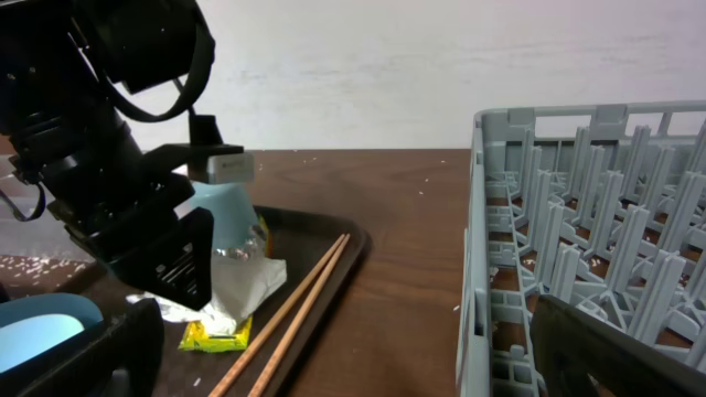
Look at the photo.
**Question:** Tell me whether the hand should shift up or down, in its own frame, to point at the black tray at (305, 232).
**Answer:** down

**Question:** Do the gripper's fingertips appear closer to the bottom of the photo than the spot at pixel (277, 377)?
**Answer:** no

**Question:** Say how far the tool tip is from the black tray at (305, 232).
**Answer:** 34.6 cm

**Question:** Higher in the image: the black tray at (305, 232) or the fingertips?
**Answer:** the black tray at (305, 232)

